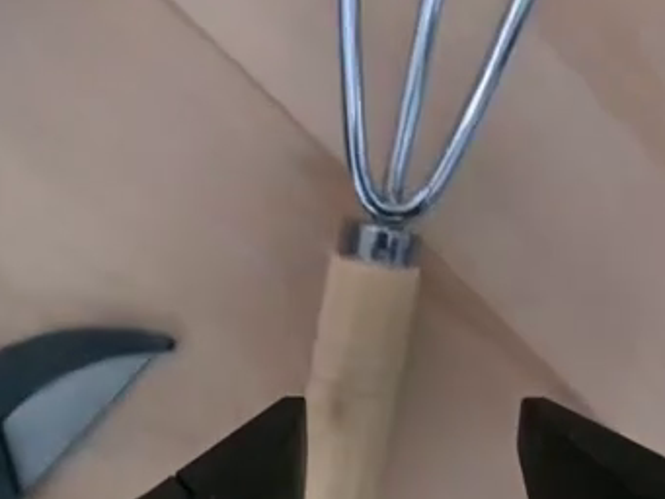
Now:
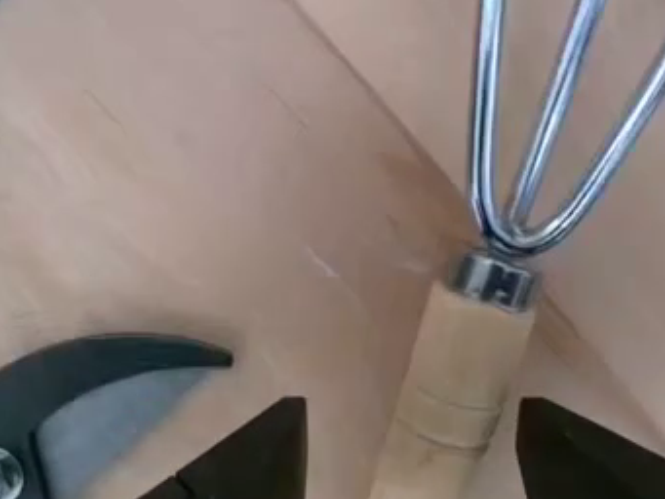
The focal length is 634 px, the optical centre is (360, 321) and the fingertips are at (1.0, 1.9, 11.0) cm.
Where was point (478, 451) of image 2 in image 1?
[382, 397]
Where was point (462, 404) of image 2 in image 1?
[363, 355]
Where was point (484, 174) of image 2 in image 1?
[362, 153]
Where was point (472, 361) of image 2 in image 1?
[370, 316]
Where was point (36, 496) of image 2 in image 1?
[4, 481]
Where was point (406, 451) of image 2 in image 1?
[321, 403]
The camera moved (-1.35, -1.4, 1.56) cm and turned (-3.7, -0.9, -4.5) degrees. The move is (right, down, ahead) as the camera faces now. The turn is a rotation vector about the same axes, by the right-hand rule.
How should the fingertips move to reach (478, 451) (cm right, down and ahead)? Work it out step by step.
In image 1: (382, 397)
Lens distortion: small
Corrected for the turn = (382, 397) rotated by (3.7, 0.9, 4.5) degrees = (387, 358)
Disparity in y = 358 - 451 = -93 px
Pixels from centre = 358 - 321 = 37 px
Depth = (focal length * move down - pixels from centre * move ahead) / disparity = (634 * (-1.4) - 37 * 1.56) / (-93) = (-887.6 - 57.72) / (-93) = -945.32 / (-93) = 10.2 cm
Right of the camera = (x - centre x) * depth / focal length = (478 - 360) * 10.2 / 634 = 1.9 cm
Down from the camera = (y - centre y) * depth / focal length = (451 - 321) * 10.2 / 634 = 2.1 cm
From the fingertips = (right, down, depth) - fingertips = (1.9, 2.1, 10.2) - (1.0, 1.9, 11.0) = (0.9, 0.2, -0.8) cm
Between the fingers? yes
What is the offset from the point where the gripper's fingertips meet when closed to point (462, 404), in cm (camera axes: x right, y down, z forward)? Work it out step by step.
In image 1: (363, 355)
Lens distortion: small
Corrected for the turn = (363, 355) rotated by (3.7, 0.9, 4.5) degrees = (372, 315)
Disparity in x = 372 - 462 = -90 px
Pixels from centre = 372 - 360 = 12 px
Depth = (focal length * move right - pixels from centre * move ahead) / disparity = (634 * (-1.35) - 12 * 1.56) / (-90) = (-855.9 - 18.72) / (-90) = -874.62 / (-90) = 9.7 cm
Right of the camera = (x - centre x) * depth / focal length = (462 - 360) * 9.7 / 634 = 1.6 cm
Down from the camera = (y - centre y) * depth / focal length = (404 - 321) * 9.7 / 634 = 1.3 cm
From the fingertips = (right, down, depth) - fingertips = (1.6, 1.3, 9.7) - (1.0, 1.9, 11.0) = (0.6, -0.6, -1.3) cm
Between the fingers? maybe
